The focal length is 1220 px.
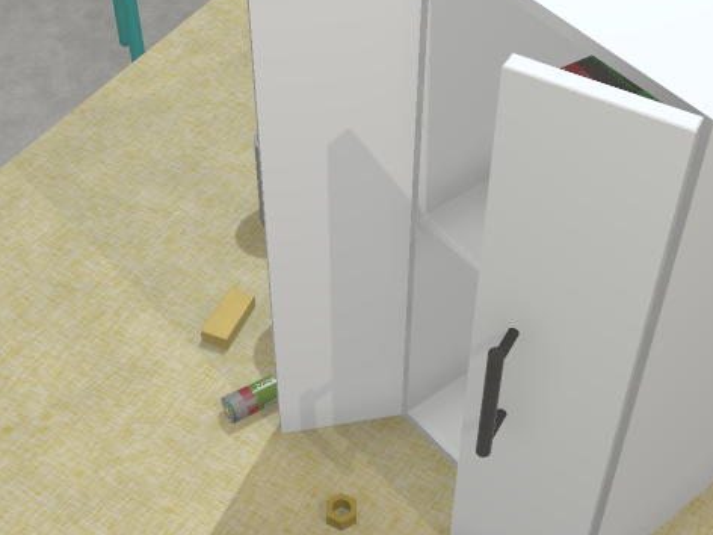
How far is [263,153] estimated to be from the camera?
2.817 ft

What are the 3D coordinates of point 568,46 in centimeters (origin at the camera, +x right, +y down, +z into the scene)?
(16.2, -16.9, 92.2)

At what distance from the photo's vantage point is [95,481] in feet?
3.529

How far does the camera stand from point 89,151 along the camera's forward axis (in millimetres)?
1367

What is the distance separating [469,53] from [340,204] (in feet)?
0.494

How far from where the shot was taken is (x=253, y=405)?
43.57 inches

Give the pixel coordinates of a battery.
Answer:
(250, 399)

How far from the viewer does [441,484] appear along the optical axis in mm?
1071

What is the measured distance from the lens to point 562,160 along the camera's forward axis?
68.1 centimetres

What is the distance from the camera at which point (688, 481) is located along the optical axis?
39.88 inches

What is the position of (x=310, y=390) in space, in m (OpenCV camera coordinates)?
(-0.040, 0.107, 1.067)

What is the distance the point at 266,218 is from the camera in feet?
2.971

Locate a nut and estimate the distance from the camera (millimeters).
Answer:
(342, 520), 1031 millimeters

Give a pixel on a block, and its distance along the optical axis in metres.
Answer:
(228, 319), 1.179 metres

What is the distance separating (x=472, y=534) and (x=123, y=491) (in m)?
0.306
